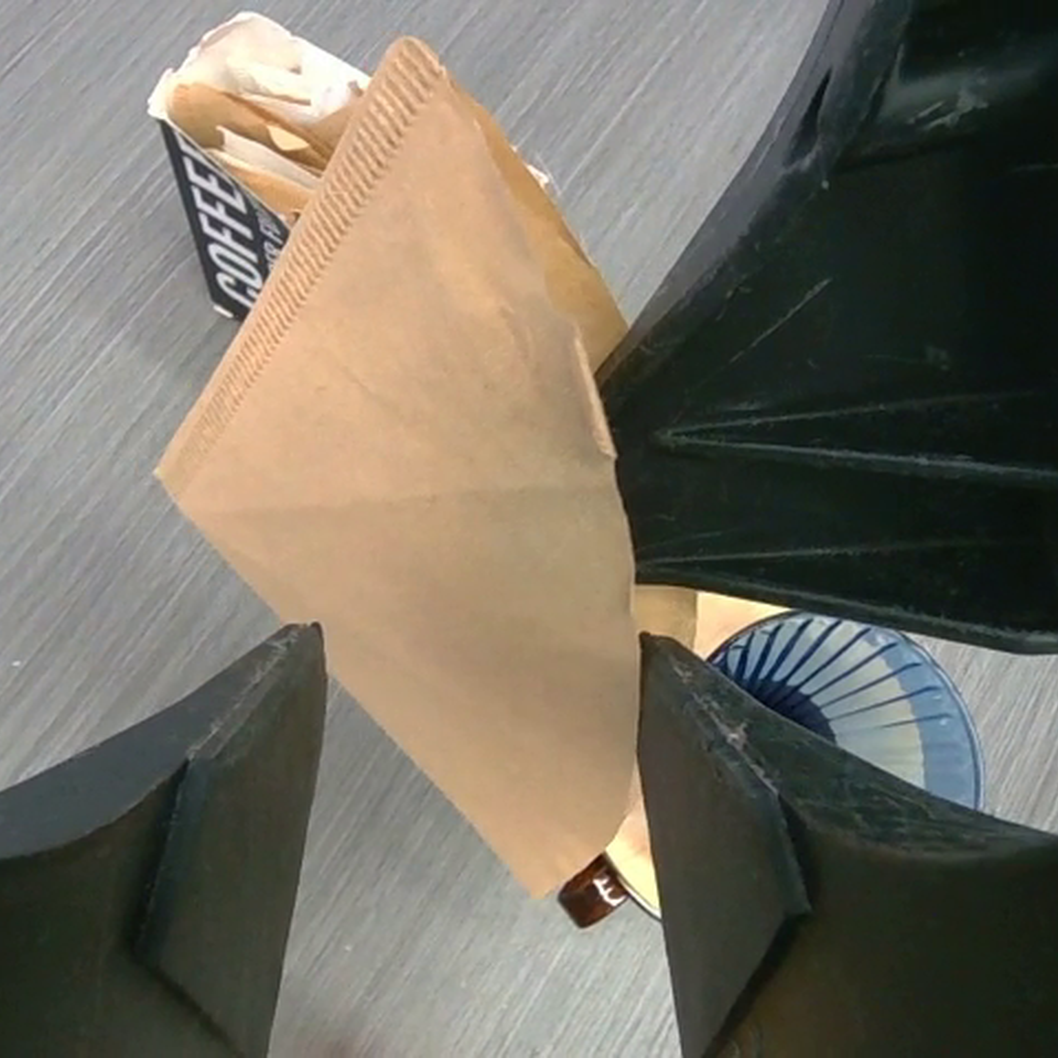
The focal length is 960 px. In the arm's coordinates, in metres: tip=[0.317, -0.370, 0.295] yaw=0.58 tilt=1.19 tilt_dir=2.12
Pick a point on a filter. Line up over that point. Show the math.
Filter: pixel (845, 677)
Where the gripper would land: (475, 649)
Error right in the picture ≈ 0.126 m
Error up in the picture ≈ 0.020 m (measured parallel to the ground, though from here the point appears below the landing spot)
Picture right, in the arm's axes = (cos(yaw), sin(yaw)) = (cos(0.58), sin(0.58)) = (0.836, 0.548)
Picture up, in the arm's axes = (-sin(yaw), cos(yaw)) = (-0.548, 0.836)
Move = error right · picture right + error up · picture up = 0.126 · (0.836, 0.548) + 0.020 · (-0.548, 0.836) = (0.094, 0.086) m
Target = tip + move = (0.317, -0.370) + (0.094, 0.086) = (0.411, -0.284) m
Distance to move = √(0.094² + 0.086²) = 0.127 m
Lined up already (within 0.02 m)? 0.127 ≥ 0.02, so no
